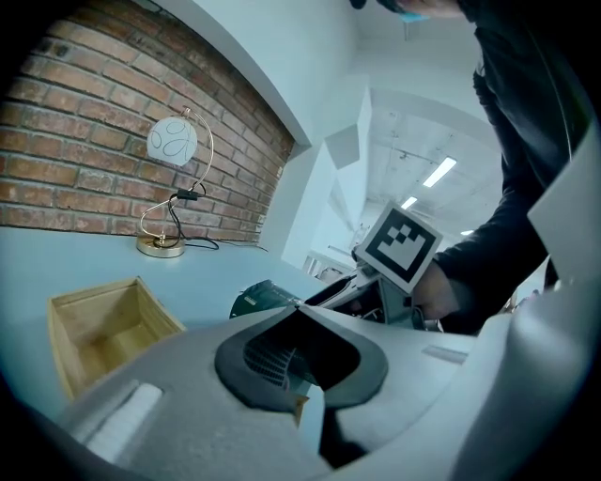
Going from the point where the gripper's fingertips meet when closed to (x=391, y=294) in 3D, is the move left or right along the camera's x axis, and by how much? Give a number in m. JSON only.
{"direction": "right", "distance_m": 0.079}

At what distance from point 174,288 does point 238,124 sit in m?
0.642

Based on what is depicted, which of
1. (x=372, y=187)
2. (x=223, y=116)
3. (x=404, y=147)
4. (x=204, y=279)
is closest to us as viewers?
(x=204, y=279)

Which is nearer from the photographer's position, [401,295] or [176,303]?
[401,295]

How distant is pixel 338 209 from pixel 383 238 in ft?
7.932

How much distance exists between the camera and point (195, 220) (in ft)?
1.638

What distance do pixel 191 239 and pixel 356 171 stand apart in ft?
7.498

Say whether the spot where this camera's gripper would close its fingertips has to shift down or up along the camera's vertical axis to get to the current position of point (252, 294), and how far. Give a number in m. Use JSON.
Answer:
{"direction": "down", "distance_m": 0.026}

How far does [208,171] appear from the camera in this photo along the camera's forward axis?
1.548 feet

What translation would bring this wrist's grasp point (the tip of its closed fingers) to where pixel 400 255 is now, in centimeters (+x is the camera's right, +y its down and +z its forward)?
(8.7, -3.9, 0.2)

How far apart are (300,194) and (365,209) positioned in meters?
5.099

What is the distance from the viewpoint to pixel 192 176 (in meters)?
0.421

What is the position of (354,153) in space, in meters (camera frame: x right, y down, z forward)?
(0.433, -0.639, 0.921)

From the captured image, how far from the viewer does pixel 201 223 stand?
1.727 feet

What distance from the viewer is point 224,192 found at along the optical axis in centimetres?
57.2

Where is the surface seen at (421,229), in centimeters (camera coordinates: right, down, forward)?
(11.6, -0.9, 10.7)

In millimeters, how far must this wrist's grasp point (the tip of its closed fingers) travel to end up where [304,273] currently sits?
576

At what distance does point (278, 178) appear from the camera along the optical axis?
840 mm

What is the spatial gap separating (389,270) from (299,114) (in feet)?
2.567

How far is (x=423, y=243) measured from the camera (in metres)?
0.105

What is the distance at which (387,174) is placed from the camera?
10.917 ft

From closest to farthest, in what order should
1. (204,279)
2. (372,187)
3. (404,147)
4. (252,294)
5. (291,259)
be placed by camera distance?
(252,294) < (204,279) < (291,259) < (404,147) < (372,187)

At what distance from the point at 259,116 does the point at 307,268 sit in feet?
5.977

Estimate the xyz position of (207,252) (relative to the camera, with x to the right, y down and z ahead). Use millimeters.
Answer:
(-327, 49, 466)

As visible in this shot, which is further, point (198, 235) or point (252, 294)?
point (198, 235)

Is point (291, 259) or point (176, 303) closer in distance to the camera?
point (176, 303)

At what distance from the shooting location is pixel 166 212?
0.387 metres
